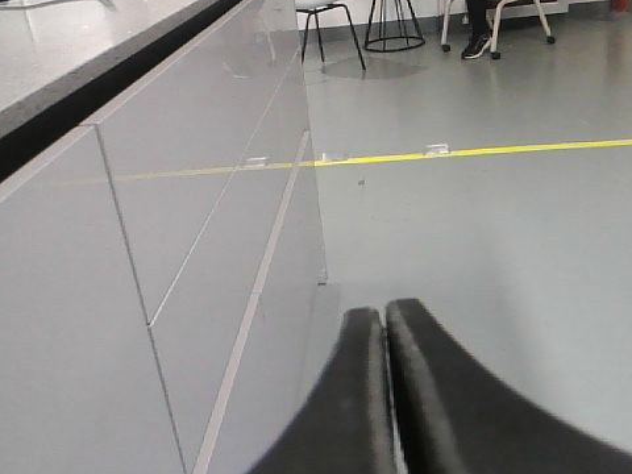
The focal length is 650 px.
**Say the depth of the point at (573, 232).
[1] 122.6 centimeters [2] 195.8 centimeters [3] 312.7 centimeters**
2

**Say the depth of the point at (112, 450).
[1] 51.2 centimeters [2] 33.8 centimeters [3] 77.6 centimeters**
1

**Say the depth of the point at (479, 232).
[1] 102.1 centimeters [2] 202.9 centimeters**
2

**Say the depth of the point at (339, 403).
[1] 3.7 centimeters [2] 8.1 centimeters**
2

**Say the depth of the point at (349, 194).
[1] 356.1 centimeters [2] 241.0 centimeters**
2

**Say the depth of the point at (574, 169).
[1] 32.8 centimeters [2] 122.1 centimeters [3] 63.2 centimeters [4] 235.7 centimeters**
4

